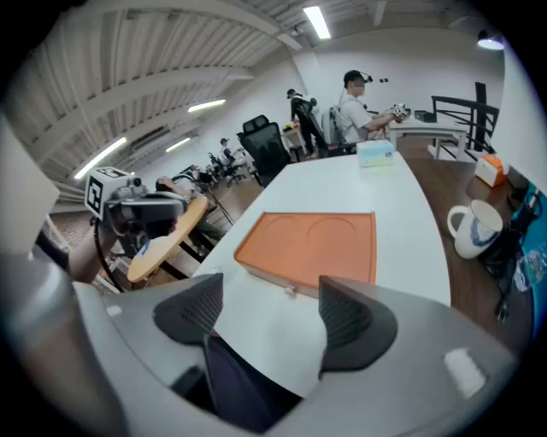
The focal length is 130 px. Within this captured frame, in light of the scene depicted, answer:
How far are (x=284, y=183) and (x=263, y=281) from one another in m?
0.457

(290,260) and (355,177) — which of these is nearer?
(290,260)

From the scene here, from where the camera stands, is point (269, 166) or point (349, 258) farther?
point (269, 166)

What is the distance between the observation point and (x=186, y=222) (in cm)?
84.1

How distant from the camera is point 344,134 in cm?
111.0

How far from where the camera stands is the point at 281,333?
7.01 inches

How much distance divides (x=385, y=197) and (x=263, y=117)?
1.690m

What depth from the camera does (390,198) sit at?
279 mm

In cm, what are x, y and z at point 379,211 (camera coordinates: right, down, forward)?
(27.0, -1.1, 27.0)

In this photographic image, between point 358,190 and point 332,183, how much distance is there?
0.359ft

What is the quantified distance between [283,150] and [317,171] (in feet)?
3.873

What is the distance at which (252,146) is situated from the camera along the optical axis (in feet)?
5.119

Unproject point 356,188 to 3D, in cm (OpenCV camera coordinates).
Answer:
(27.2, -8.9, 36.8)

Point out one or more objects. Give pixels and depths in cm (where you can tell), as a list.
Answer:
- box [312,242]
- small catch [291,292]: 22.1 cm

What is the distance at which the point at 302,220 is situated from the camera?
26.4 cm

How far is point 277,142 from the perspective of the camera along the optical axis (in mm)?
1516

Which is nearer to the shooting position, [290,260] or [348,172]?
[290,260]

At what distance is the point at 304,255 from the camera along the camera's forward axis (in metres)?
0.210
